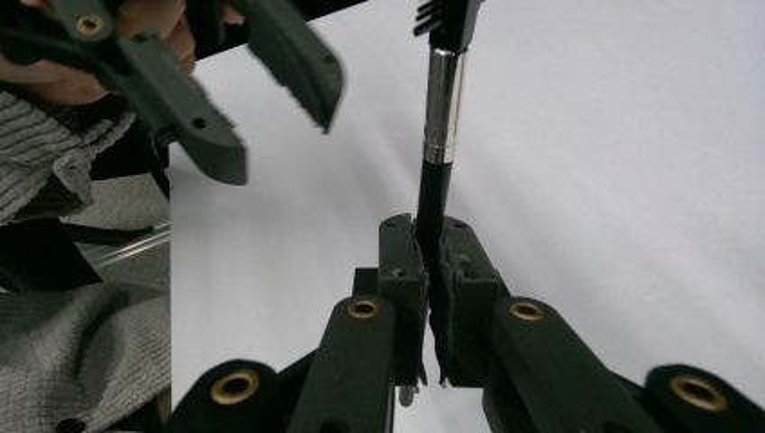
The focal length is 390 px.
Give the true size of the polished metal ferrule along its longest axis. In centimetres, please. No need to be exact. Spell it out. Answer: two centimetres
